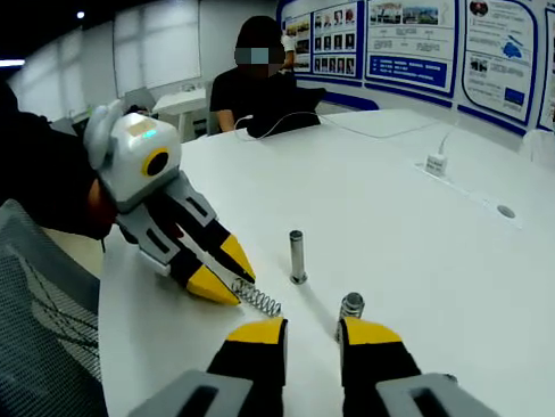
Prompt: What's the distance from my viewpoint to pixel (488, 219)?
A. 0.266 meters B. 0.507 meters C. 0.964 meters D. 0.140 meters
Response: A.

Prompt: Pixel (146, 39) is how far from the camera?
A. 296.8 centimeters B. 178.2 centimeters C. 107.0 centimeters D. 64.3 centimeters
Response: A.

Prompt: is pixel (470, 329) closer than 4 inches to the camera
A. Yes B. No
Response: B.

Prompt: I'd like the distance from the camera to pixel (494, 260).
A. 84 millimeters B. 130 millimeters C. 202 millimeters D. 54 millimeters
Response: C.

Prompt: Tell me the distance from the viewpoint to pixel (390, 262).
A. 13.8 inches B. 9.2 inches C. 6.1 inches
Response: B.

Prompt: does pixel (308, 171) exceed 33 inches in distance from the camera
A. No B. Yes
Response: A.

